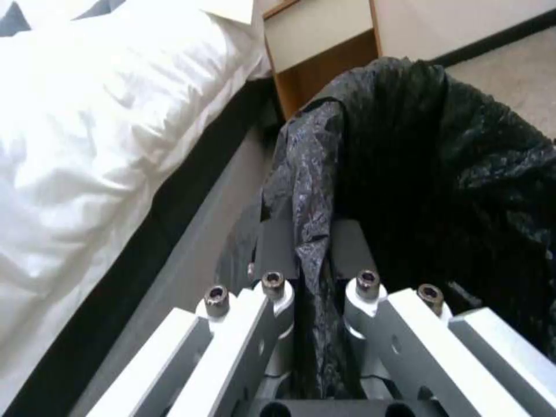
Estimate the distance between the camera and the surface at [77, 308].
Its depth is about 38.7 cm.
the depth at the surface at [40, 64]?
It's about 40.6 cm away.
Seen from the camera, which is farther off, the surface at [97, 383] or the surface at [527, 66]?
The surface at [527, 66], I'd say.
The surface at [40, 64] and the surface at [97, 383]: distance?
They're about 36.2 cm apart.
